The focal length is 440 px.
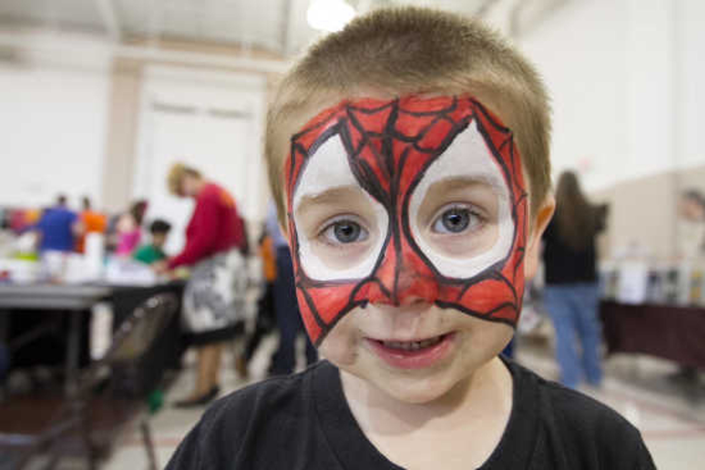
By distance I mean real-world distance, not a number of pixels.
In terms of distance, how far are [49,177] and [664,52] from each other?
23.7 ft

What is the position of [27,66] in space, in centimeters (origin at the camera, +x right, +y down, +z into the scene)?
(-454, -236, 613)

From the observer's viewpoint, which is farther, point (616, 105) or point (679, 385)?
point (616, 105)

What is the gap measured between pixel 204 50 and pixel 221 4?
1184 mm

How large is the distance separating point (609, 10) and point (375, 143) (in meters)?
4.32

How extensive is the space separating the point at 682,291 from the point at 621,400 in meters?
0.65

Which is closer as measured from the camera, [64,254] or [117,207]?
[64,254]

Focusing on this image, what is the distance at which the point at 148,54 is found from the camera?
6.09 metres

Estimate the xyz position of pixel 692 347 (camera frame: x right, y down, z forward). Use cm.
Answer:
(167, 55, 215)

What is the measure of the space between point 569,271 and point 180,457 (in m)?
2.33

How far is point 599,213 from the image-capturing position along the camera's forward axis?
8.20ft

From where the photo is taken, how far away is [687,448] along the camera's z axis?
34.7 inches

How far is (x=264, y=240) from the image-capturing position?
2666mm

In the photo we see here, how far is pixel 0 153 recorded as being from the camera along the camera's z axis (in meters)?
6.08

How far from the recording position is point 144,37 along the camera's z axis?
6426 mm

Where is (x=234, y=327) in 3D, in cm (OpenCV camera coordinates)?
(-61, 48, 229)

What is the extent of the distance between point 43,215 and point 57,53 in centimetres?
484

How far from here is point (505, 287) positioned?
49 centimetres

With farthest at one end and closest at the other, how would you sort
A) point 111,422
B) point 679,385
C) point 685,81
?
point 685,81 → point 679,385 → point 111,422

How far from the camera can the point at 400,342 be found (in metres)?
0.48

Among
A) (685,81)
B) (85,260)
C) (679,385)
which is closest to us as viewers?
(85,260)

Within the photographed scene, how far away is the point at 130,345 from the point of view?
124 centimetres
